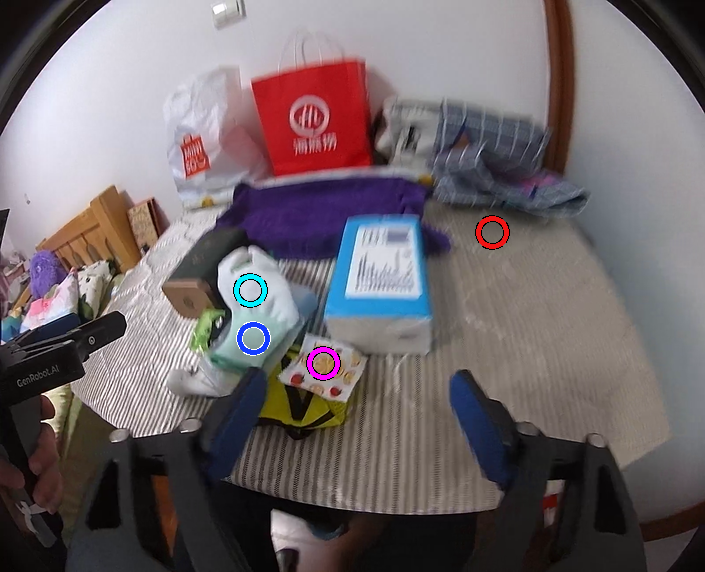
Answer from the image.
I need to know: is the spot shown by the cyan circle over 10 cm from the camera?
Yep.
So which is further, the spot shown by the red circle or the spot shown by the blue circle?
The spot shown by the red circle.
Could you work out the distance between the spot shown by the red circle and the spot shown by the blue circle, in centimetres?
37.2 cm.
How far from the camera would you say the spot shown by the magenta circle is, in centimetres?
22.2 cm.
